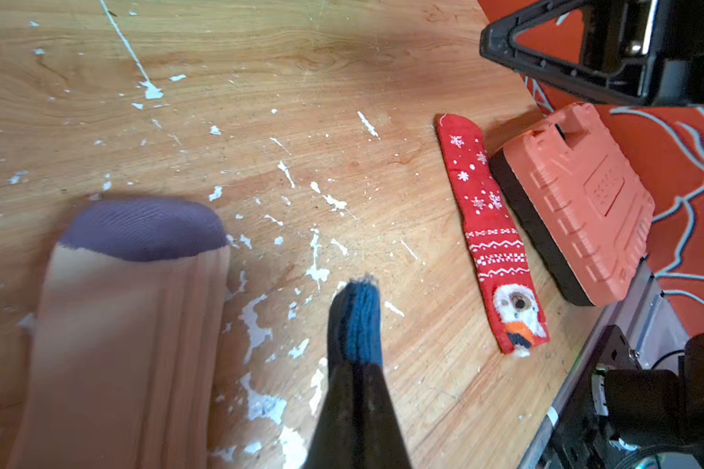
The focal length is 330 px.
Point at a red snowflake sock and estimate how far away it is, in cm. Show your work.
Location: (494, 242)
Edge pixels: (456, 116), (527, 354)
Apparent size = sqrt((527 - 456)^2 + (354 - 116)^2) = 248 px
Real size ≈ 23.6 cm
Depth = focal length * real size / apparent size = 330 * 23.6 / 248 = 31.4 cm
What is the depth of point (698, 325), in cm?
51.2
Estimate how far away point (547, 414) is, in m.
0.295
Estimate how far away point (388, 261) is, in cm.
26.4
